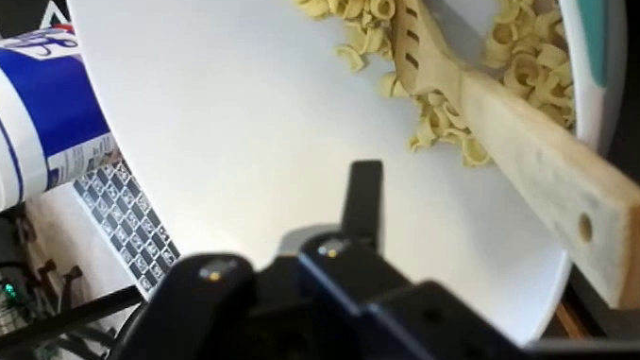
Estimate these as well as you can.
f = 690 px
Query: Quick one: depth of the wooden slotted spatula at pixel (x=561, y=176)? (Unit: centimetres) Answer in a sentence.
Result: In camera coordinates, the wooden slotted spatula at pixel (x=561, y=176) has a depth of 16.1cm.
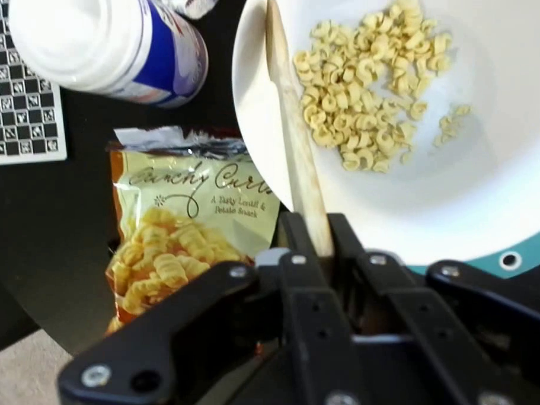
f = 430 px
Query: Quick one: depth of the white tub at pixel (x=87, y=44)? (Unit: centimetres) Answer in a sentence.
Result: In camera coordinates, the white tub at pixel (x=87, y=44) has a depth of 33.0cm.
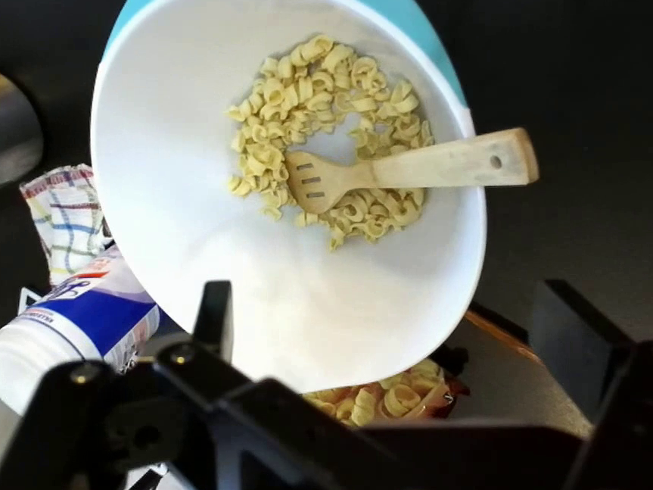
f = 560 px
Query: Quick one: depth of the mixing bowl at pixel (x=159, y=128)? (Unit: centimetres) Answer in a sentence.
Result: In camera coordinates, the mixing bowl at pixel (x=159, y=128) has a depth of 42.8cm.
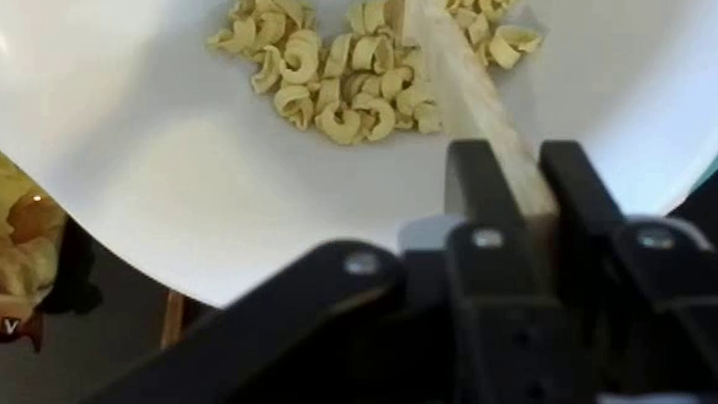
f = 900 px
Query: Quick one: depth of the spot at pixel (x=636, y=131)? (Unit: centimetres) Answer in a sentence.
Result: In camera coordinates, the spot at pixel (x=636, y=131) has a depth of 35.1cm.
